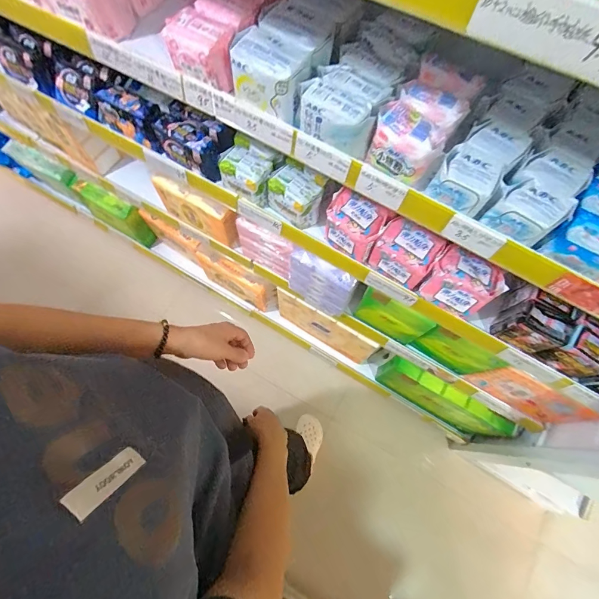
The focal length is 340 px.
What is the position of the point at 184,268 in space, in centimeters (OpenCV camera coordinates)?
(-46.3, -12.6, 138.1)

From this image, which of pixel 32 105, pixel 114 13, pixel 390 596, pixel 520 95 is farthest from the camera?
pixel 390 596

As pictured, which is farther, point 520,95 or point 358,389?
point 358,389

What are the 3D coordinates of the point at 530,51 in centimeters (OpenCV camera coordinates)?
(18.2, -19.5, 27.2)

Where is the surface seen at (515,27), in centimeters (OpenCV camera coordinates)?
(16.6, -20.9, 26.6)

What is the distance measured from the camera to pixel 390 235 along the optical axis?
64.9 cm

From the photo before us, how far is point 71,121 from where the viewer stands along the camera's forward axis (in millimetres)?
850

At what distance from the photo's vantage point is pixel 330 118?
0.45 metres

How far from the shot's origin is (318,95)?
44.4cm

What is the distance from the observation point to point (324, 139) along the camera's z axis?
0.48 metres

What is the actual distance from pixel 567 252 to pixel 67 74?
40.52 inches

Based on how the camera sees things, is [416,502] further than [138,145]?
Yes

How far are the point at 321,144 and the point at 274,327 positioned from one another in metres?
0.90

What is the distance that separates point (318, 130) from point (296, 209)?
8.57 inches

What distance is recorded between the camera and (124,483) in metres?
0.22

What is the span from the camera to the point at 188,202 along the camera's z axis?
946 millimetres

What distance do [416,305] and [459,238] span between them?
24.3 cm

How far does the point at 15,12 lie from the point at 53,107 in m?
0.27

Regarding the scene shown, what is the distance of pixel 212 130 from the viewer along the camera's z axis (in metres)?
0.71

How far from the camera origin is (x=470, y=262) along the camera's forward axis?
2.049ft

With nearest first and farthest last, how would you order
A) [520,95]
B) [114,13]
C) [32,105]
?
[520,95] < [114,13] < [32,105]

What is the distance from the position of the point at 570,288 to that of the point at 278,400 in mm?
1070

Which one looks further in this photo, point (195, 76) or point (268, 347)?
point (268, 347)
